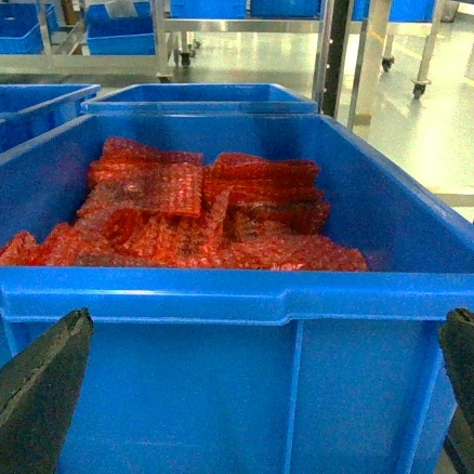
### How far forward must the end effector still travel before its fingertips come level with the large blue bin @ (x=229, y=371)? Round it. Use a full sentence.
For the fingertips to be even with the large blue bin @ (x=229, y=371), the arm must advance 7 centimeters.

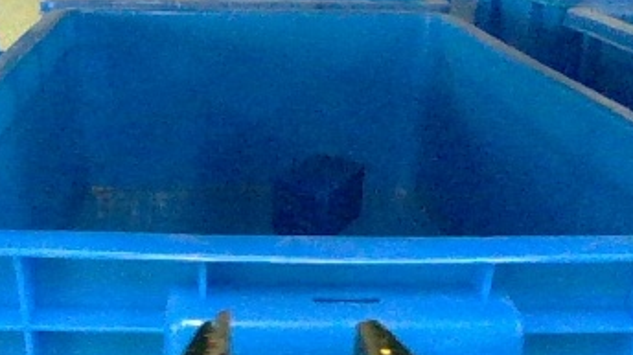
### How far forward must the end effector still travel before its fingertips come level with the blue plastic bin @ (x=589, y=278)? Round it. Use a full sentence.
For the fingertips to be even with the blue plastic bin @ (x=589, y=278), the arm must advance 10 centimeters.

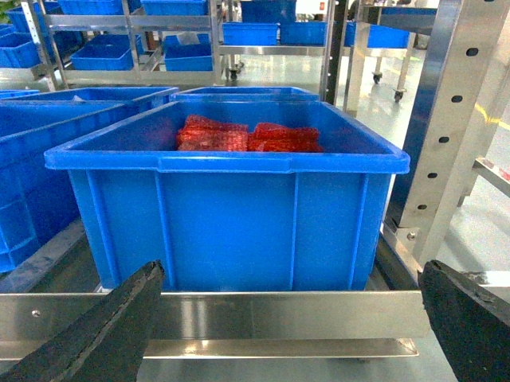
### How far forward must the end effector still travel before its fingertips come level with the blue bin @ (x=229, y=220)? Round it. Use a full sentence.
For the fingertips to be even with the blue bin @ (x=229, y=220), the arm must advance 19 centimeters.

